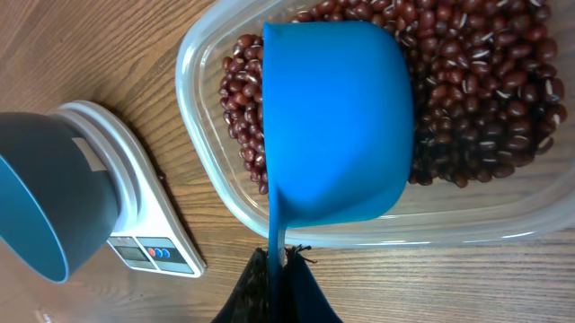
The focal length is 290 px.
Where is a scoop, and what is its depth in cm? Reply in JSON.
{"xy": [338, 111], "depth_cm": 8.8}
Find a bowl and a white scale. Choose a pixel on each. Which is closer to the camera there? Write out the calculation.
Bowl: at (519, 206), depth ~ 9.8 cm
White scale: at (148, 240), depth ~ 32.9 cm
Compare the depths: 9.8 < 32.9
Answer: bowl
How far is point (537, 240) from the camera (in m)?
0.160
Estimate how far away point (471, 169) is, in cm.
11.8
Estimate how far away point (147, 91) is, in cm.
26.0
